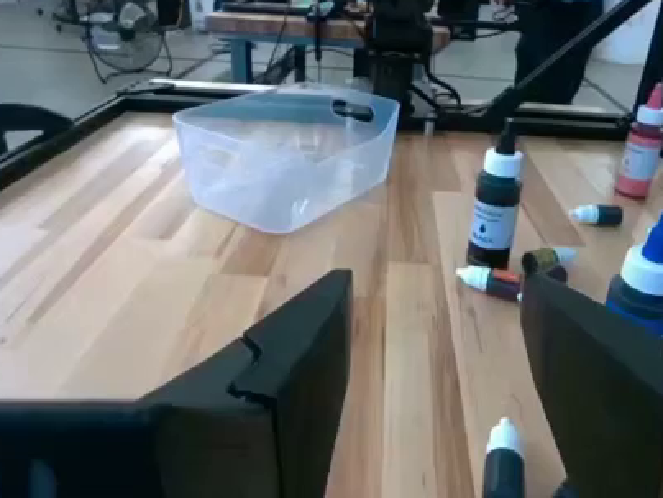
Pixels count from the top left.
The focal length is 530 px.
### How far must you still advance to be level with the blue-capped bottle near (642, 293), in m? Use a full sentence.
Counting only the direction the gripper points, the blue-capped bottle near (642, 293) is ahead of the jaw tips by 0.133 m.

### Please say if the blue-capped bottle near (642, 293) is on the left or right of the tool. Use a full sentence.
The side of the gripper that the blue-capped bottle near (642, 293) is on is the right.

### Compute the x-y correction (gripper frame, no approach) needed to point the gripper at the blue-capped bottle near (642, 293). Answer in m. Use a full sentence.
Aligning the claw with the blue-capped bottle near (642, 293) in the tool frame takes 0.108 m right and 0.073 m down.

